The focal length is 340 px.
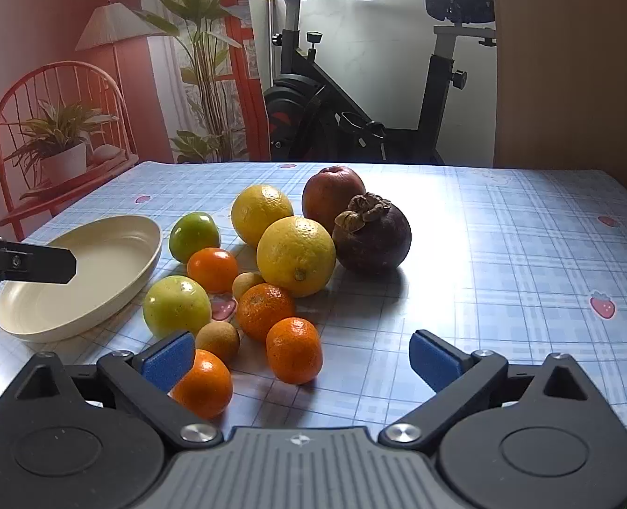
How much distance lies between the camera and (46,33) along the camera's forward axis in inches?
21.50

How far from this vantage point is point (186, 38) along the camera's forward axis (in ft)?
2.761

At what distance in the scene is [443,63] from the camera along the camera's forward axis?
765 millimetres

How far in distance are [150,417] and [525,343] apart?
0.676ft

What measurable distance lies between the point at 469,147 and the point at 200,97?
83.8 centimetres

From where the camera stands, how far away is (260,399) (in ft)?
0.580

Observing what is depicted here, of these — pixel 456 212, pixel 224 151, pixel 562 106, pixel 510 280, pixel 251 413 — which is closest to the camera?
pixel 251 413

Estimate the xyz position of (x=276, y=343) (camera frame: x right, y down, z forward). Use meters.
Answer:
(-0.018, 0.044, 0.171)

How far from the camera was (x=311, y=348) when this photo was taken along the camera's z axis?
0.559 feet

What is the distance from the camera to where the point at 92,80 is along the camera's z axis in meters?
0.696

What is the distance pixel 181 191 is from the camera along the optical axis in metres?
0.456

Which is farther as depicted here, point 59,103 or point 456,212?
point 59,103

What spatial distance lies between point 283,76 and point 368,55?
0.341 meters

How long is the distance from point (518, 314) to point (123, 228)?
365mm

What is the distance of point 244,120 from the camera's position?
3.617 feet

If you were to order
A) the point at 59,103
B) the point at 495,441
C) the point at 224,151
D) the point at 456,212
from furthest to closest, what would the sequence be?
the point at 224,151 → the point at 59,103 → the point at 456,212 → the point at 495,441

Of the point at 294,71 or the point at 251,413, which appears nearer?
the point at 251,413

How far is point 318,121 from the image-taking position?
1.136m

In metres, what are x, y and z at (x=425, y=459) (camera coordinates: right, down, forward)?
(0.020, 0.035, 0.051)

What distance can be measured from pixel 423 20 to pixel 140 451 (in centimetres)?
128.5

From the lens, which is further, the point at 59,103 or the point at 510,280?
the point at 59,103

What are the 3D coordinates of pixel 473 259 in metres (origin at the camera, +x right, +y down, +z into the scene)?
(0.129, 0.005, 0.264)

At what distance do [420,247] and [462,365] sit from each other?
0.206 m
